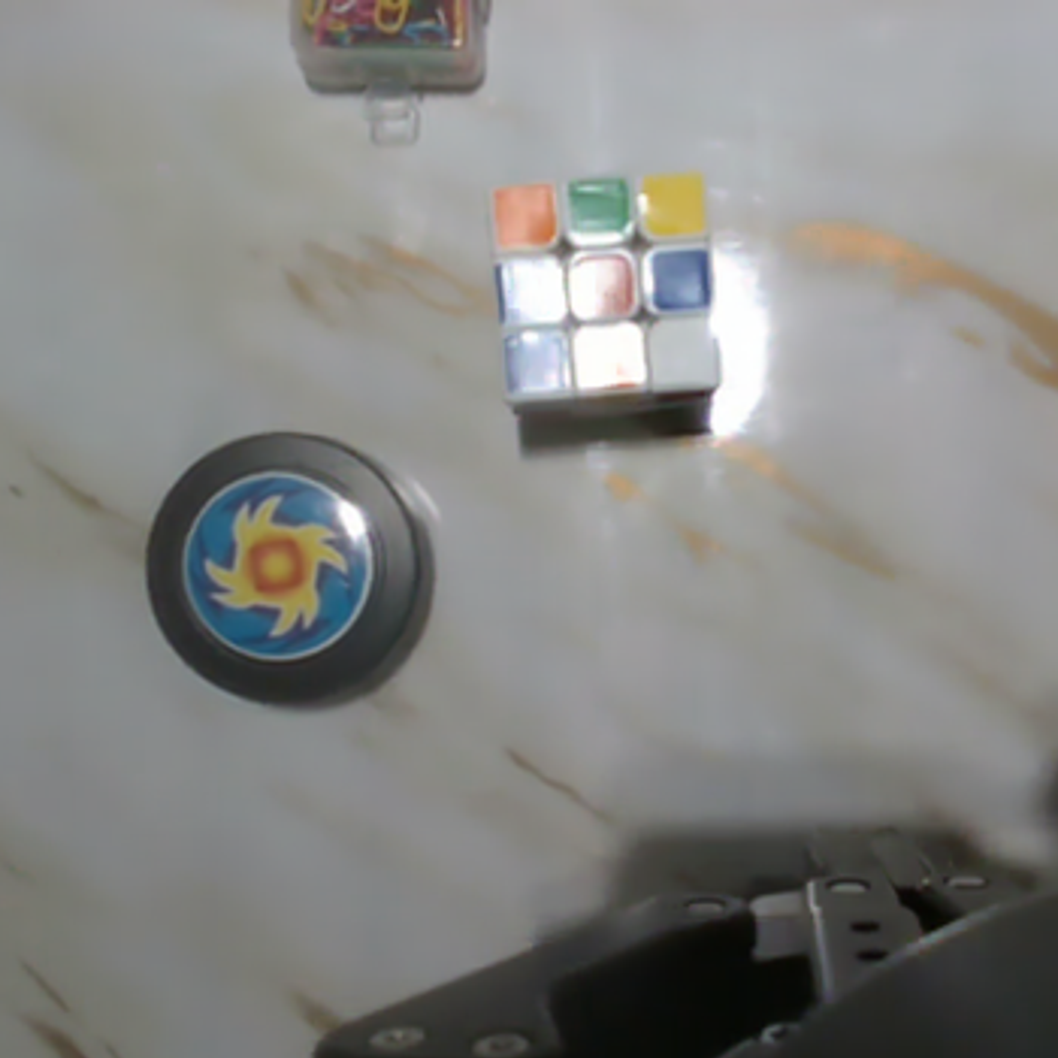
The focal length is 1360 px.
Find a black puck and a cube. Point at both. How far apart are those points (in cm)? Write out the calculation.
Black puck: at (291, 563), depth ≈ 36.4 cm
Cube: at (600, 270), depth ≈ 33.6 cm
Gap in the image plane ≈ 11.0 cm
Depth gap = 36.4 − 33.6 = 2.8 cm
Total distance = √(gap in the image plane² + depth gap²) = √(11.0² + 2.8²) = 11.4 cm
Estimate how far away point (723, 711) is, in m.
0.39
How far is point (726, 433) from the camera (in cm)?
39.2
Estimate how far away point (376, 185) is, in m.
0.39
